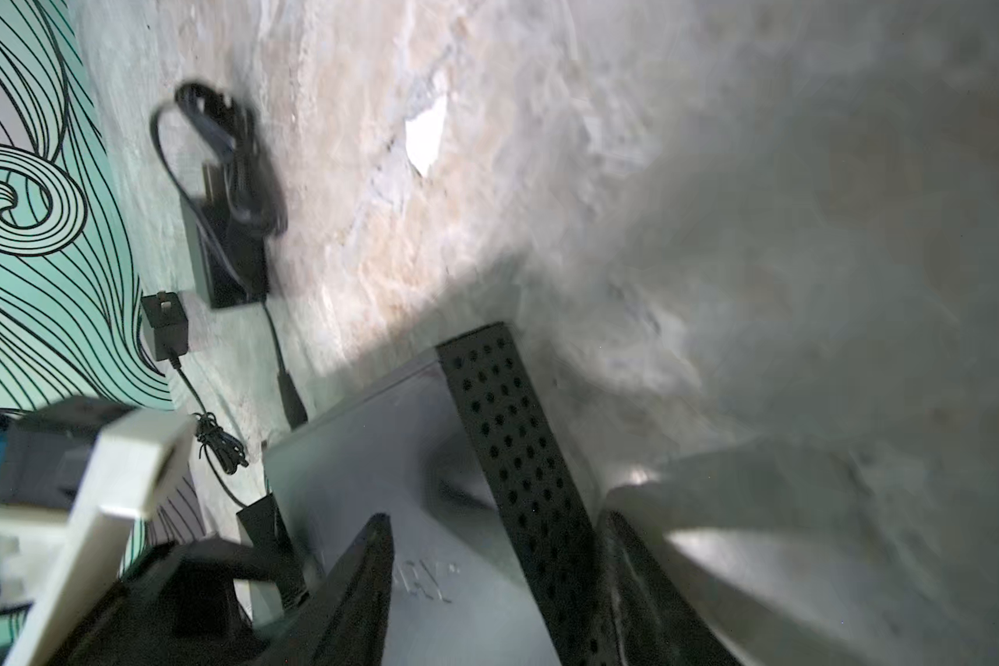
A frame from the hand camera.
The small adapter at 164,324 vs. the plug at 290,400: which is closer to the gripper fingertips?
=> plug
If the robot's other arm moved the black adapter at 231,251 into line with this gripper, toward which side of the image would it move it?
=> right
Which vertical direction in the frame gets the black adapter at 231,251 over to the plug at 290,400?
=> down
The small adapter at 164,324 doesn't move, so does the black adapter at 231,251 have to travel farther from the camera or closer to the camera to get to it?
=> farther
